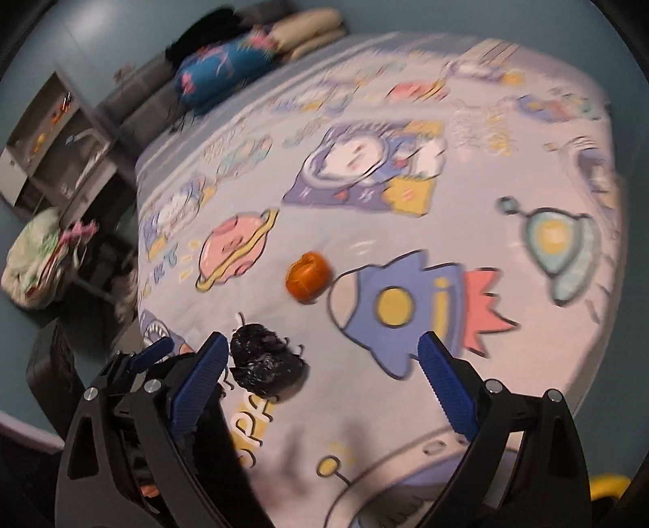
Input: Can you estimate how wide the peel actually is (millimeters)?
Output: 59 mm
Input: Which is closer to where the photo was taken from, the peel or the bag?
Output: the bag
